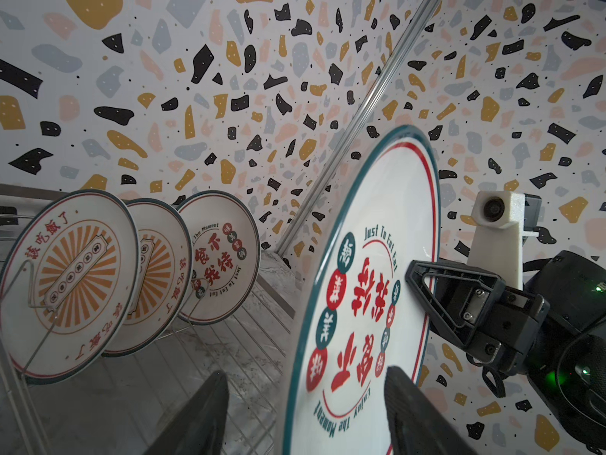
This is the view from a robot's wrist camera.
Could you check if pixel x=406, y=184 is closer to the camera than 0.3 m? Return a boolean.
true
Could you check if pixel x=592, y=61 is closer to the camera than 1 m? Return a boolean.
true
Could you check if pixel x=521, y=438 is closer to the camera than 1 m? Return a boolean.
true
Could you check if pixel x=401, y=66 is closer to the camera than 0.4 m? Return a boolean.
false
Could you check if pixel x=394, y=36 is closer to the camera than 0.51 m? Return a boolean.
false
